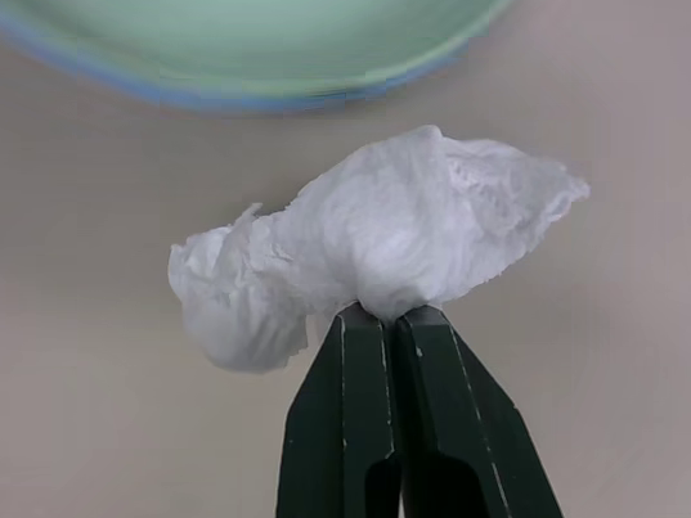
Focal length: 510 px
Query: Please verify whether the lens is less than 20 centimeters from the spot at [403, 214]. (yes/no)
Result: Yes.
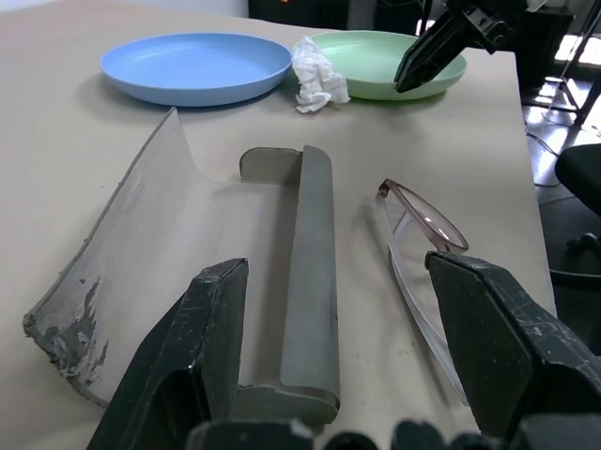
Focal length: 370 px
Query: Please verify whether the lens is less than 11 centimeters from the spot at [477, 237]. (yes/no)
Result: No.
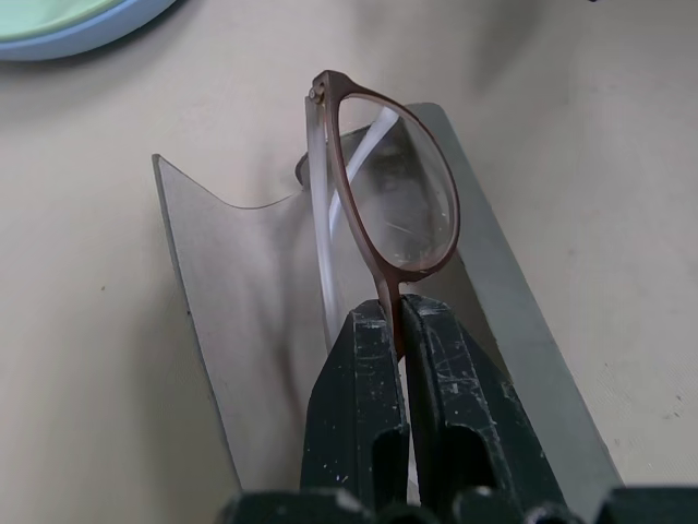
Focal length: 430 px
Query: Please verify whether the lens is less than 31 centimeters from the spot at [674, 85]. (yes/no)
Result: Yes.
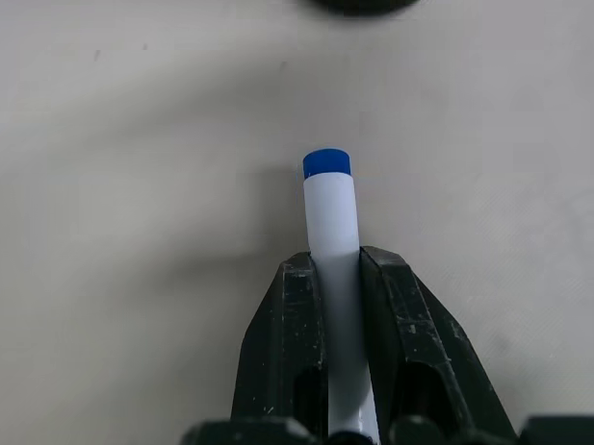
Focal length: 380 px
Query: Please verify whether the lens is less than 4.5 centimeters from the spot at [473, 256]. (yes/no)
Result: No.
